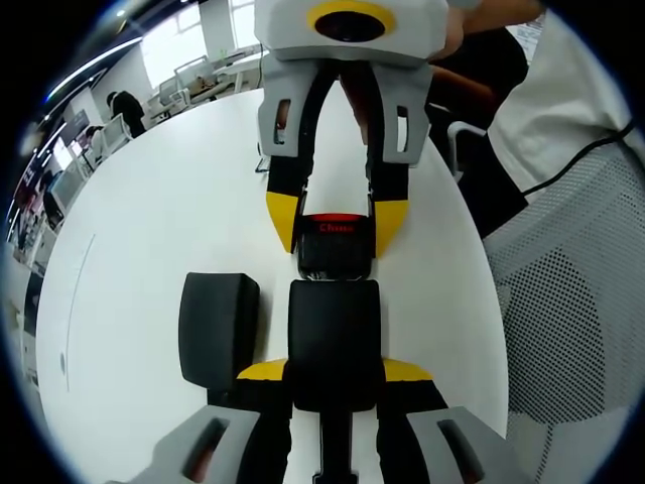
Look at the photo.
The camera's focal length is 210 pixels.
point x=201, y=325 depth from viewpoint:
10.8 cm
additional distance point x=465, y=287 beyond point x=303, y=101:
4.9 cm
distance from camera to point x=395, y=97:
8.9 cm
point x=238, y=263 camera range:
15.4 cm
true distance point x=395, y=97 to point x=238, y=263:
15.5 cm
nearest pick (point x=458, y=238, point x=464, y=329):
Point x=464, y=329
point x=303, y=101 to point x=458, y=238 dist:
16.0 cm
